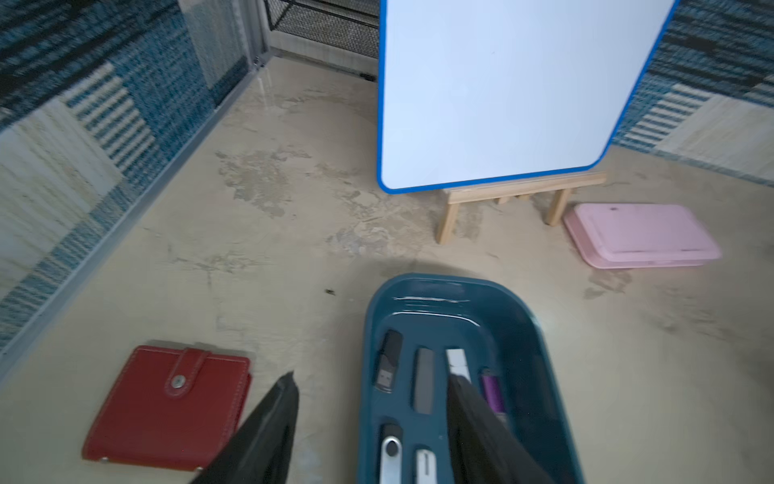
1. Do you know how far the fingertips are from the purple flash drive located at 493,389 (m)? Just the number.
0.235
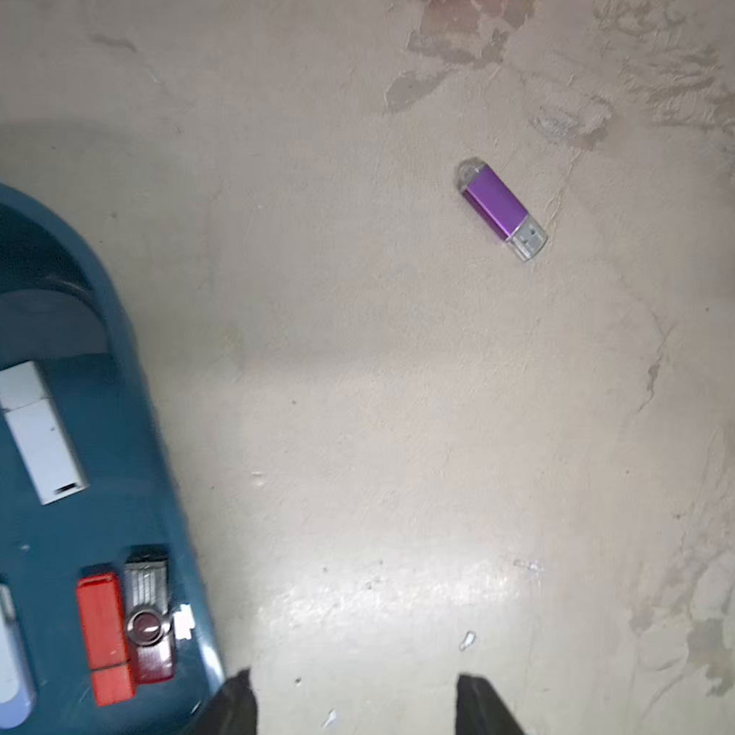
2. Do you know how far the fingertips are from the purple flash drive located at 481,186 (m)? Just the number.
0.228
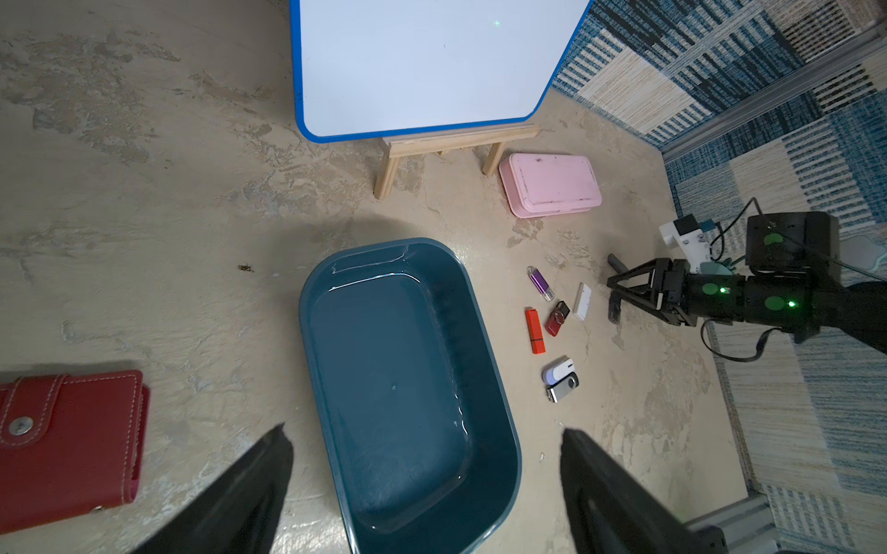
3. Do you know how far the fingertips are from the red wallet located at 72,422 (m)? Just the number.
0.249
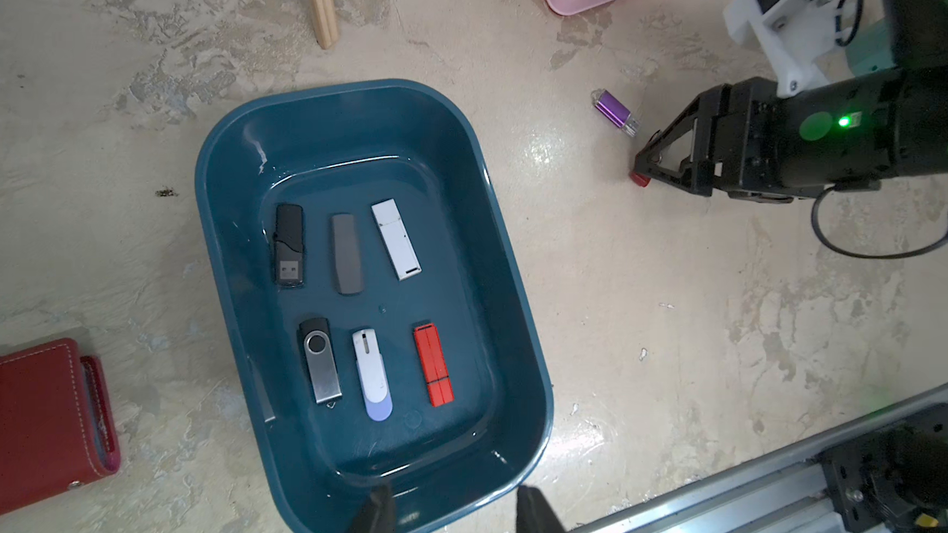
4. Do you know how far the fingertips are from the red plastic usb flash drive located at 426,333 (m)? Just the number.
0.178
